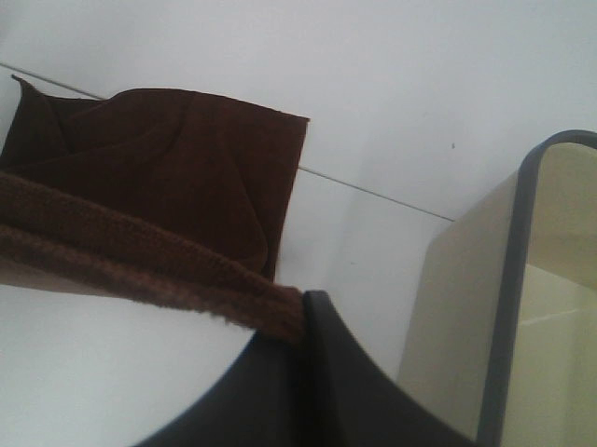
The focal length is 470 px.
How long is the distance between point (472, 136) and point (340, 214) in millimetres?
205

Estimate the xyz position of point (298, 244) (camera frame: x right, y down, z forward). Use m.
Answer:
(0.000, 0.039, 0.494)

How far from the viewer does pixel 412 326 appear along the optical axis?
1.579 feet

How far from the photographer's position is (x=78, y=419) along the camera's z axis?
0.405 meters

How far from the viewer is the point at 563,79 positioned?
637 mm

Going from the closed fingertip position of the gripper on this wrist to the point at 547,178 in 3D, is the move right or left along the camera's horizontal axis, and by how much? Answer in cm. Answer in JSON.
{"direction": "right", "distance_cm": 19.1}

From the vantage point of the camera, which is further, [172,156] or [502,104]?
[502,104]

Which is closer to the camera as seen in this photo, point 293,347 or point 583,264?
point 293,347

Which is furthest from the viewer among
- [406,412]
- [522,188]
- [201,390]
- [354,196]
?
[354,196]

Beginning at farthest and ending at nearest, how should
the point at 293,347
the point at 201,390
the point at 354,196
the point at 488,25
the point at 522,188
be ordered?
the point at 488,25, the point at 354,196, the point at 201,390, the point at 522,188, the point at 293,347

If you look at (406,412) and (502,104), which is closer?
(406,412)

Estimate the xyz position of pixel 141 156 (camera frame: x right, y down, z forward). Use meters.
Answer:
(-0.165, -0.053, 0.491)

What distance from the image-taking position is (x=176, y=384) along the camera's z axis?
0.428 m

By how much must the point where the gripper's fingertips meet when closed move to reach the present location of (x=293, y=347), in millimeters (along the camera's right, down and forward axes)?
(-1, -3, -26)

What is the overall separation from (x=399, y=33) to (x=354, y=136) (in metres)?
0.170

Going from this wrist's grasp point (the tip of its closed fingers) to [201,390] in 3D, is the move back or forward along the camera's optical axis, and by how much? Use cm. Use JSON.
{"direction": "forward", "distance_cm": 31.0}

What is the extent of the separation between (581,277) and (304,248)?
12.10 inches

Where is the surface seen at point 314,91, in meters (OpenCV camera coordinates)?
(0.019, -0.139, 0.561)

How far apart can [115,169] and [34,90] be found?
0.125m

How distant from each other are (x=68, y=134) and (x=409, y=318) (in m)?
0.403

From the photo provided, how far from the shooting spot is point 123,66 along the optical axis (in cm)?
52.6

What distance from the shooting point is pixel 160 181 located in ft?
1.598

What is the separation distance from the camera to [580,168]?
338 mm

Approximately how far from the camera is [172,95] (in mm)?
524

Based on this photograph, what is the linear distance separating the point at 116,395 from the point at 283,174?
0.879 feet

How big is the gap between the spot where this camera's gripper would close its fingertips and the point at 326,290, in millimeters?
367

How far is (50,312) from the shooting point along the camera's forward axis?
1.410 feet
